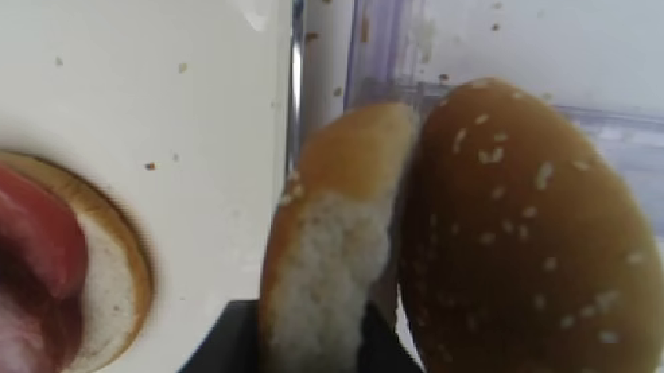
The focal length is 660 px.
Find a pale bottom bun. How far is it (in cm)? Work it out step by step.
Position in the image: (329, 245)
Edge pixels: (259, 297), (363, 314)
Span in the image = sqrt((363 - 259)^2 + (314 - 297)^2) = 105 px
Physical span: about 1.5 cm
Depth = focal length * physical span / span in the image = 660 * 1.5 / 105 = 9.4 cm
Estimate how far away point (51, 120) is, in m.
0.203
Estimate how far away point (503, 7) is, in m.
0.165
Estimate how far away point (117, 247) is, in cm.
20.4
